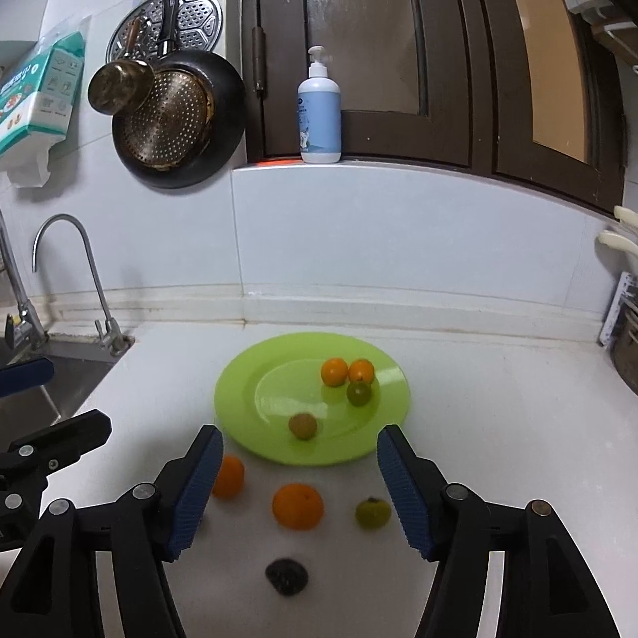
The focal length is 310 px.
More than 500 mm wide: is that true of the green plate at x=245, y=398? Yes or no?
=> no
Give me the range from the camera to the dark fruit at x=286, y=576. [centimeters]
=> 17.0 cm
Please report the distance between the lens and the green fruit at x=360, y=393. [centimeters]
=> 32.5 cm
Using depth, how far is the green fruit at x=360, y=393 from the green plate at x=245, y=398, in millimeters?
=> 127 mm
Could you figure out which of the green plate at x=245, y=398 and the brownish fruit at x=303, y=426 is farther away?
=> the green plate
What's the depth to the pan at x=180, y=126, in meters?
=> 0.312 m
